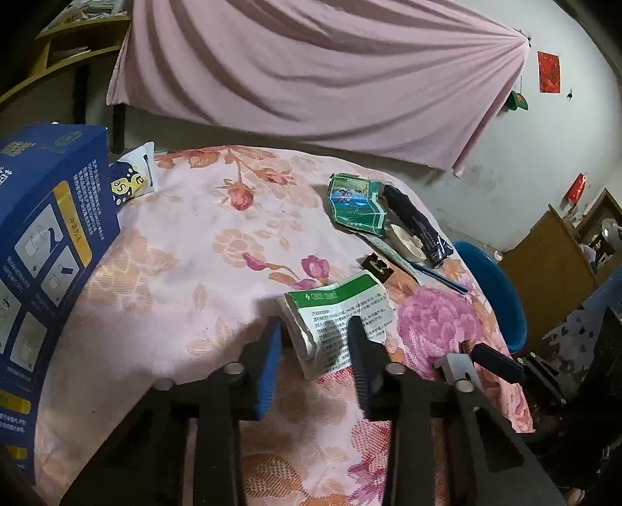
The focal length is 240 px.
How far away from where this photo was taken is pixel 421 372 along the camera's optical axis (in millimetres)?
141

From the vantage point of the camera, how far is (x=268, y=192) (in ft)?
0.734

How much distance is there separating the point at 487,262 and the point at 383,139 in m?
0.801

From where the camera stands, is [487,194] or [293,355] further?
[487,194]

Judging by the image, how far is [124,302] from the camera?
0.324 feet

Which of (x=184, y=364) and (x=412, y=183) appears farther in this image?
(x=412, y=183)

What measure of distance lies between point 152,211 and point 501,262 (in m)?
1.157

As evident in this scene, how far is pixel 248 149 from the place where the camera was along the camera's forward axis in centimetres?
26.1

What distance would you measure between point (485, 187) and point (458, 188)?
27.6 centimetres

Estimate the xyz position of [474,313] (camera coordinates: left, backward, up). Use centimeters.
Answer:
(-17.6, -21.3, -5.6)

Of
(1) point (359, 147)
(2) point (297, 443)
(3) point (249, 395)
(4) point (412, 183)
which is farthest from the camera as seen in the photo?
(4) point (412, 183)

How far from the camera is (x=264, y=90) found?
0.757 m

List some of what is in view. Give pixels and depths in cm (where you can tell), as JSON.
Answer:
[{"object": "white sachet", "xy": [134, 177], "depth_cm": 13.4}, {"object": "flowered tablecloth", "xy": [187, 249], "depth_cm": 13.7}, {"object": "blue carton", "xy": [51, 241]}]

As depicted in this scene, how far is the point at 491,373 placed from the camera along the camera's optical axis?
16.7 cm

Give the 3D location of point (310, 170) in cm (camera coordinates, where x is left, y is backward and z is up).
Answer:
(0.3, -28.4, 11.5)

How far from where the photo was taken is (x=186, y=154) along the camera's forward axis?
0.708 feet

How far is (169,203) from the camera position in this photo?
15.5 centimetres

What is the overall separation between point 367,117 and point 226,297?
3.506 feet
